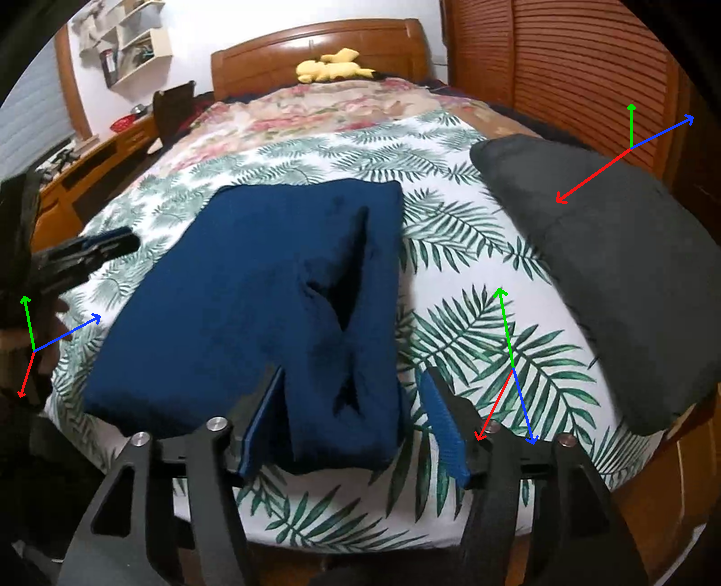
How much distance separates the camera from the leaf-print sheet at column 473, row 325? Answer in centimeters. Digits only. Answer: 19.6
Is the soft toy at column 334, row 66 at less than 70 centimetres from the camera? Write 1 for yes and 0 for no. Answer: 0
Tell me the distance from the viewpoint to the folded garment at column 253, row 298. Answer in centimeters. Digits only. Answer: 18.9
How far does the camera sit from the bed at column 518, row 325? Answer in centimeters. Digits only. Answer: 18.1
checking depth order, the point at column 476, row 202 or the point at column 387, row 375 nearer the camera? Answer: point at column 387, row 375
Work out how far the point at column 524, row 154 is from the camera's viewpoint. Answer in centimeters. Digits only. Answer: 23.7
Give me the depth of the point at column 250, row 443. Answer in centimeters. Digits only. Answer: 6.7
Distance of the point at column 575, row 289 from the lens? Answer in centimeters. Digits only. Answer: 16.2
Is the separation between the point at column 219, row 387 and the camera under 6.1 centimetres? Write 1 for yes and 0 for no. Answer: 0
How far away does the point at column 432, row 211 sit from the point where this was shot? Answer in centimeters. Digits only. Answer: 31.7
